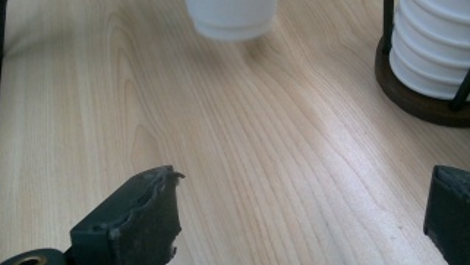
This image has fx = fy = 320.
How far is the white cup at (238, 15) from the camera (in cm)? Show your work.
Physical size: about 6.1 cm
Endpoints: (191, 15), (273, 15)
Apparent size = 273 - 191 = 82 px
Distance = focal length * physical size / apparent size = 320 * 6.1 / 82 = 23.8 cm
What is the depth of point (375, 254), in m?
0.175
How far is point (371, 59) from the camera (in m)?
0.247
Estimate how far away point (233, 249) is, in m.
0.190
